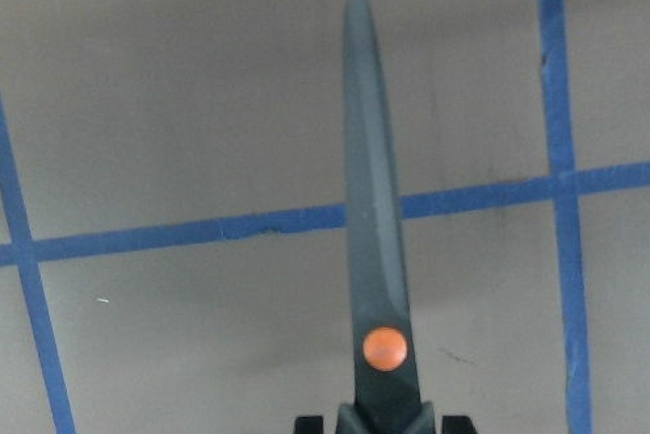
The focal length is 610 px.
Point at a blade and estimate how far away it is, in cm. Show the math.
Location: (388, 393)
Edges: (347, 209), (398, 203)
Size in the image = √((398 - 347)² + (209 - 203)²) = 51 px
Physical size ≈ 1.2 cm
Distance from the camera = focal length × physical size / size in the image = 610 × 1.2 / 51 = 14.4 cm
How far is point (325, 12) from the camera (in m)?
0.257
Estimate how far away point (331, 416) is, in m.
0.283
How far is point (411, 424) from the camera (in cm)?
14.3
